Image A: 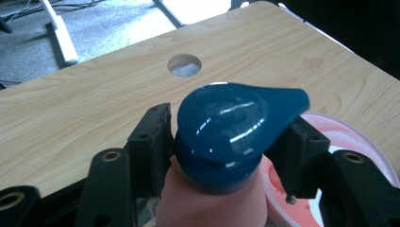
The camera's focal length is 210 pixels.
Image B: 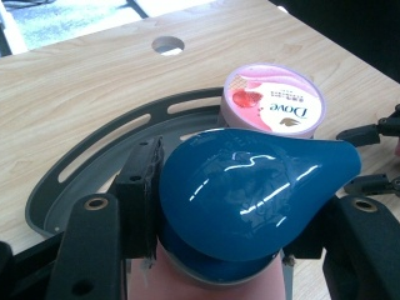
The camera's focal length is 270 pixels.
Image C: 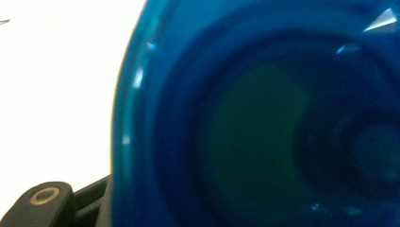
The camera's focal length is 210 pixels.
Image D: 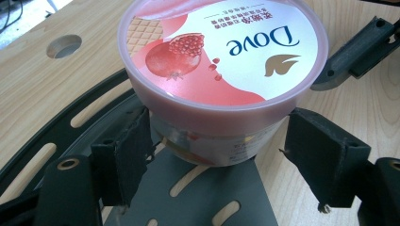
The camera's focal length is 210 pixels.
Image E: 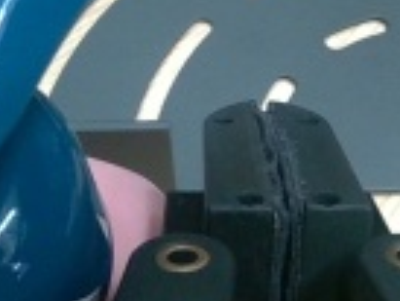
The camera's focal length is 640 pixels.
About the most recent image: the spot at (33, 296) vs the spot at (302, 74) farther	The spot at (302, 74).
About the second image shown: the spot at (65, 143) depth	288 mm.
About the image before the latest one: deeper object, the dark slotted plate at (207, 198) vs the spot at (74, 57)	The spot at (74, 57).
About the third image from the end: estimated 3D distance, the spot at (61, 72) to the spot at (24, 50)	63 mm.
